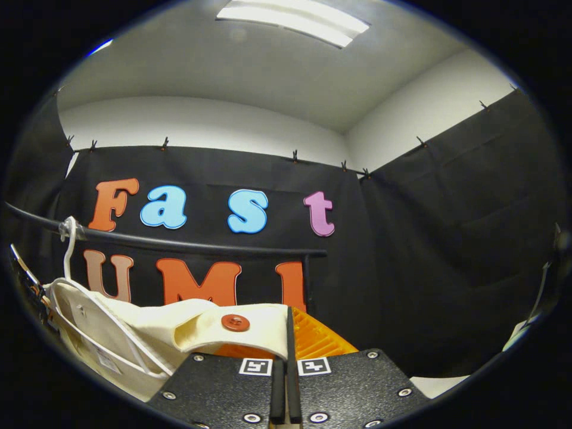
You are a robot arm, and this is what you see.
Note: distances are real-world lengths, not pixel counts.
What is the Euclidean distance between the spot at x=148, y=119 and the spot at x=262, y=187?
roughly 1.359 m

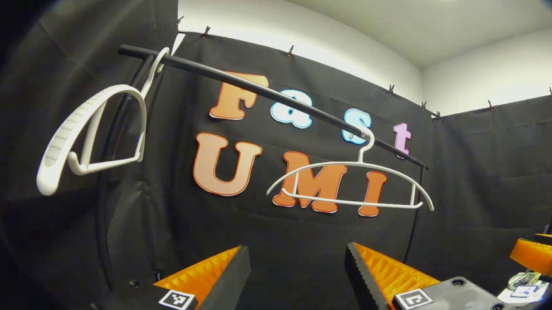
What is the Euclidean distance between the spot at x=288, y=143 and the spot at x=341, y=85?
roughly 0.519 m

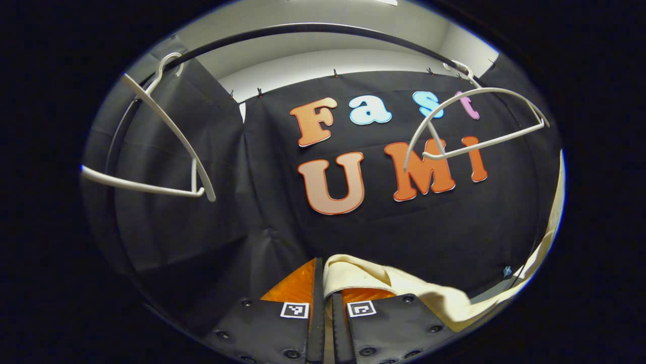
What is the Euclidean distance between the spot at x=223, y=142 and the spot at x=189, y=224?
roughly 0.504 m

